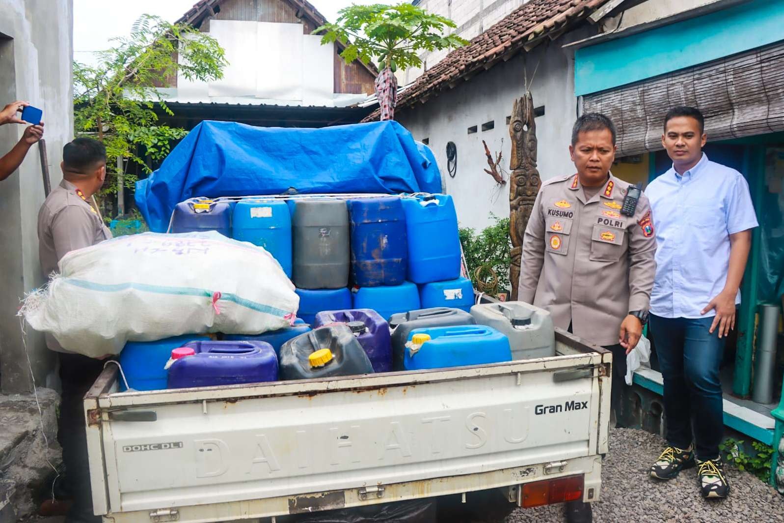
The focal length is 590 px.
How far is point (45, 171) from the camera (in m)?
3.60
